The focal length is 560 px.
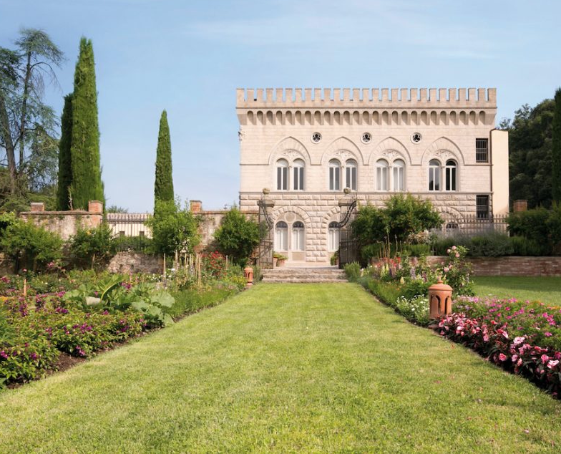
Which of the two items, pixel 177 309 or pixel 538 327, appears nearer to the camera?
pixel 538 327

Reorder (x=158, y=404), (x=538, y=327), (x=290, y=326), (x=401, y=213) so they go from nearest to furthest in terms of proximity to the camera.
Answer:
1. (x=158, y=404)
2. (x=538, y=327)
3. (x=290, y=326)
4. (x=401, y=213)

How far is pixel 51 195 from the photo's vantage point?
31.3 meters

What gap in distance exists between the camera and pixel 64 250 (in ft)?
61.5

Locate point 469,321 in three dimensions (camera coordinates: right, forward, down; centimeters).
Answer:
(236, 695, 117)

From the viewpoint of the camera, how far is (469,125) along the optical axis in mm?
28147

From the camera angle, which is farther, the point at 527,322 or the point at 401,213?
the point at 401,213

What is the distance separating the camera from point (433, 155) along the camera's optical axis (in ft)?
92.9

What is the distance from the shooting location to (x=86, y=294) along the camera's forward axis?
27.7 ft

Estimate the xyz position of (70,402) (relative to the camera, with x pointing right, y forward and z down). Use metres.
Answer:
(-1.67, 4.63, 1.39)

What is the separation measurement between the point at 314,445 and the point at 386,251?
15.5 meters

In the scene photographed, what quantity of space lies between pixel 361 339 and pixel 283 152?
73.2ft

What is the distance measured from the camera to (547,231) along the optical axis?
60.6 ft

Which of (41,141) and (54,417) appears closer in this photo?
(54,417)

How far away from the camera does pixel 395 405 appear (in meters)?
4.20

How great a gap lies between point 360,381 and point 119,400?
200 centimetres

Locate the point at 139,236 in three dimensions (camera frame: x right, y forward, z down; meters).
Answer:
(-4.95, 19.98, 0.33)

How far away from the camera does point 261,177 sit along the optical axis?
93.6 ft

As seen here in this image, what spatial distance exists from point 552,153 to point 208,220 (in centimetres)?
1925

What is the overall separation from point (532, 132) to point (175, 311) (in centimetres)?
3616

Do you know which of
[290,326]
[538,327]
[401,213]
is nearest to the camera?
[538,327]

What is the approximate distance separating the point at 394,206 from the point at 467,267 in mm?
9800

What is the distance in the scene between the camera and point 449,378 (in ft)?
16.4
